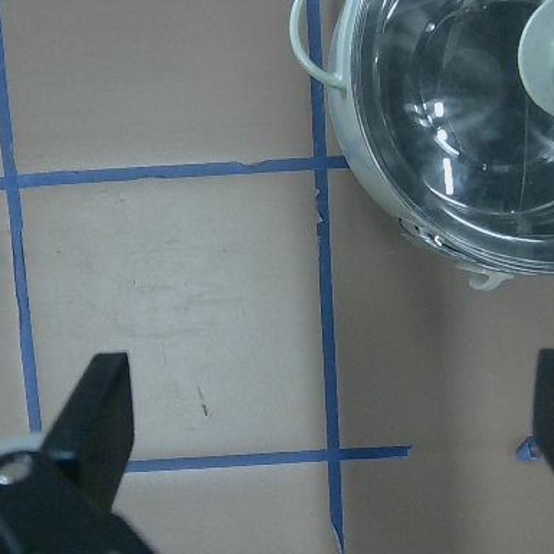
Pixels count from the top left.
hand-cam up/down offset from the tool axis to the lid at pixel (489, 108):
up by 0.043 meters
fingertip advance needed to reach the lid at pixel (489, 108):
0.295 meters
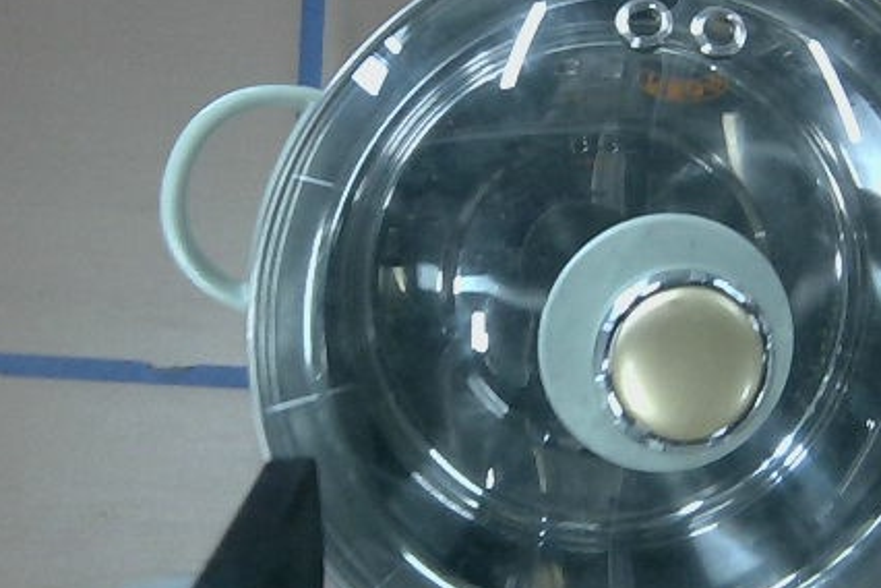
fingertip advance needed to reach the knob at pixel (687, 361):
0.079 meters
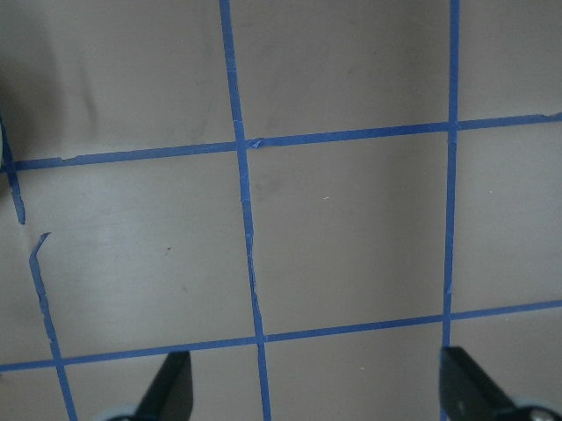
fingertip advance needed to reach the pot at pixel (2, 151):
0.270 meters
